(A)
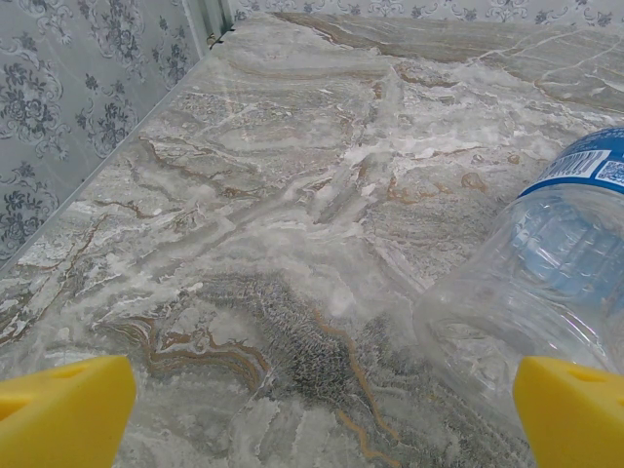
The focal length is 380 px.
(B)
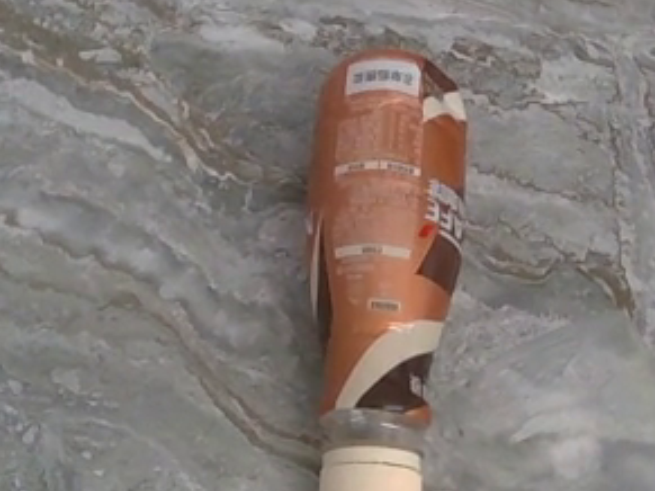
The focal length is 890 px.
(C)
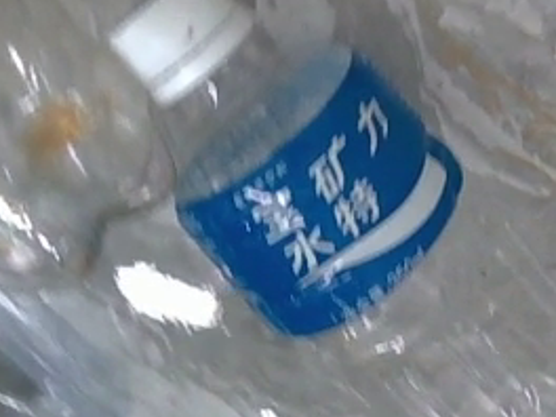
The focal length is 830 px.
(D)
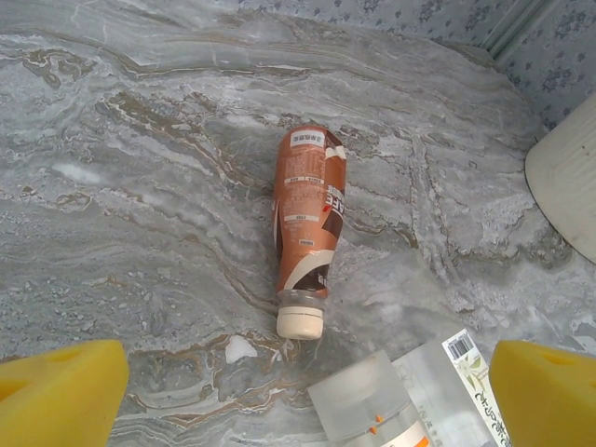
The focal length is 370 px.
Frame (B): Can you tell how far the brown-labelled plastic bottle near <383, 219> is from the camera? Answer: About 29.8 cm
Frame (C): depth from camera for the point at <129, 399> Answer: About 26.7 cm
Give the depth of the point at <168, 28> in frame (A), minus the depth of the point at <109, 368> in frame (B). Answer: 8.8 cm
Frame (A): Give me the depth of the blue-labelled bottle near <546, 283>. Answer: About 16.0 cm
